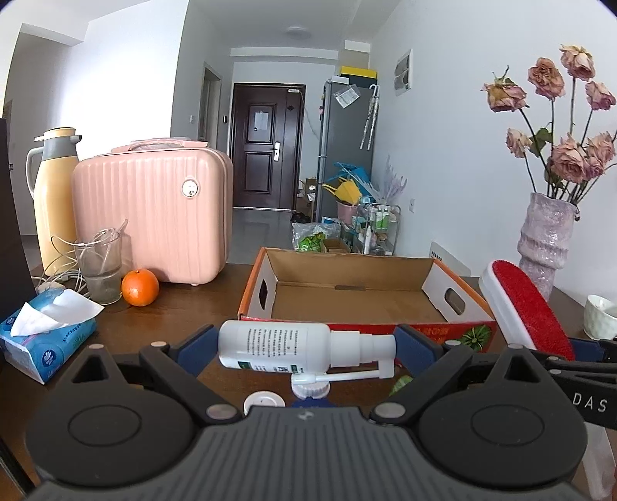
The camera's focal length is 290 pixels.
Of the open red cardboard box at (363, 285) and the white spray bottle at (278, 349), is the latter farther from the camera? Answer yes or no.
No.
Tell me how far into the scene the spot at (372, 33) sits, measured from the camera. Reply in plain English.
Estimated at 100.7 inches.
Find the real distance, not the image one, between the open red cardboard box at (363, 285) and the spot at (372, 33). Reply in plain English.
Around 134.6 inches.
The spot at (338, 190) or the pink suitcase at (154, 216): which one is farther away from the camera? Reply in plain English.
The spot at (338, 190) is the farther one.
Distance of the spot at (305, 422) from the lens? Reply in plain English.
2.2 inches, roughly.
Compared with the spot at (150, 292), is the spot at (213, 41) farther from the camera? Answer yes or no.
Yes.
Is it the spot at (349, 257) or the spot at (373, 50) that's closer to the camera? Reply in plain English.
the spot at (349, 257)
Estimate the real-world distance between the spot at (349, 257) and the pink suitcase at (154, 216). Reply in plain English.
~13.4 inches
